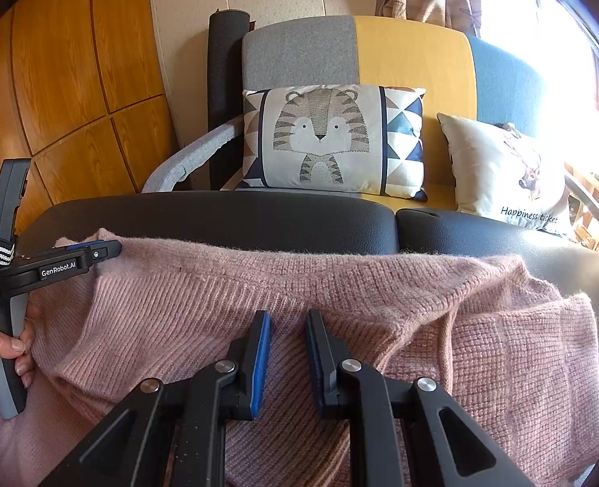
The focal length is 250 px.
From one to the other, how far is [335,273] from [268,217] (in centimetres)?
12.9

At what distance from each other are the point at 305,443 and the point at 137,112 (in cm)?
121.5

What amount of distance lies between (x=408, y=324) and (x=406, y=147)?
0.574m

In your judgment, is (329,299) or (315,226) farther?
(315,226)

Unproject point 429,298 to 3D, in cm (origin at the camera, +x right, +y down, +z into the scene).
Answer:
(6.3, 2.6, 10.6)

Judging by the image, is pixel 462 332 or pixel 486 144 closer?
pixel 462 332

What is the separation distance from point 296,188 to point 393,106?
0.345 m

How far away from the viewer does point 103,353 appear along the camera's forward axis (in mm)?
104

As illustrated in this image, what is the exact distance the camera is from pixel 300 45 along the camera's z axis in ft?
1.897

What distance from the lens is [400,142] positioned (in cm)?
54.2

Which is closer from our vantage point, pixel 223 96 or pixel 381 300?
pixel 381 300

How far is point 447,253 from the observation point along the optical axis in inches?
7.53

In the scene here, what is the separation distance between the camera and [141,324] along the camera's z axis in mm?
118

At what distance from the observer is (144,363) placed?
10.1cm

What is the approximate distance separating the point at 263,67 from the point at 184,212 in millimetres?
637

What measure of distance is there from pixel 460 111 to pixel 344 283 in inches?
29.10

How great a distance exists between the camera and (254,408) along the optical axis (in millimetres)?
63

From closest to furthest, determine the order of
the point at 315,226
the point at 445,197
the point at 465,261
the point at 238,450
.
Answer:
the point at 238,450, the point at 465,261, the point at 315,226, the point at 445,197

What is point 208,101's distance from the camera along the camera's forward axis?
30.28 inches

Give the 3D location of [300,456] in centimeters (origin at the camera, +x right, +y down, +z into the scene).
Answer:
(0.2, 8.2, 6.9)

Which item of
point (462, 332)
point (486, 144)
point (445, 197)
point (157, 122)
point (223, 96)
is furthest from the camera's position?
point (157, 122)

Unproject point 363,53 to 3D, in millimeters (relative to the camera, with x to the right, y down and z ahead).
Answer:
(194, -553, 546)

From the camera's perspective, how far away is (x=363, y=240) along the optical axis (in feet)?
0.691
